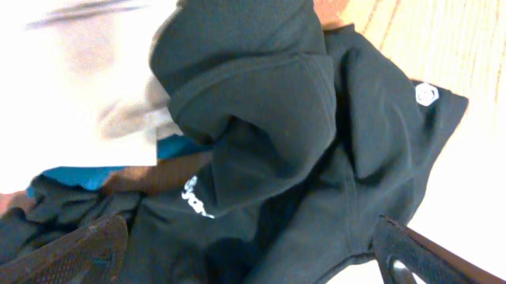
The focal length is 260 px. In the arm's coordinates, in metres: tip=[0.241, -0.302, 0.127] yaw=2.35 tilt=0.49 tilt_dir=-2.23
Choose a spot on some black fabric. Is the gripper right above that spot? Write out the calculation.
Black fabric: pixel (290, 95)
Where the gripper would land: (257, 203)
Error right in the picture ~ 0.019 m
Error up in the picture ~ 0.066 m
Picture right, in the arm's axes = (cos(yaw), sin(yaw)) = (cos(2.35), sin(2.35)) = (-0.703, 0.711)
Picture up, in the arm's axes = (-sin(yaw), cos(yaw)) = (-0.711, -0.703)
Move = error right * picture right + error up * picture up = 0.019 * (-0.703, 0.711) + 0.066 * (-0.711, -0.703) = (-0.060, -0.033) m
Goal = tip + move = (0.241, -0.302) + (-0.060, -0.033) = (0.181, -0.335) m
Length of the move = sqrt((-0.060)**2 + (-0.033)**2) = 0.068 m
Lined up (within 0.02 m)? 0.068 >= 0.02, so no
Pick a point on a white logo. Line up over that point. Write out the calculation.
White logo: pixel (188, 196)
Where the gripper would land: (257, 203)
Error right in the picture ~ -0.047 m
Error up in the picture ~ 0.002 m
Picture right, in the arm's axes = (cos(yaw), sin(yaw)) = (cos(2.35), sin(2.35)) = (-0.703, 0.711)
Picture up, in the arm's axes = (-sin(yaw), cos(yaw)) = (-0.711, -0.703)
Move = error right * picture right + error up * picture up = -0.047 * (-0.703, 0.711) + 0.002 * (-0.711, -0.703) = (0.032, -0.035) m
Goal = tip + move = (0.241, -0.302) + (0.032, -0.035) = (0.273, -0.337) m
Length of the move = sqrt(0.032**2 + (-0.035)**2) = 0.047 m
Lined up to begin with (within 0.02 m)? 0.047 >= 0.02, so no
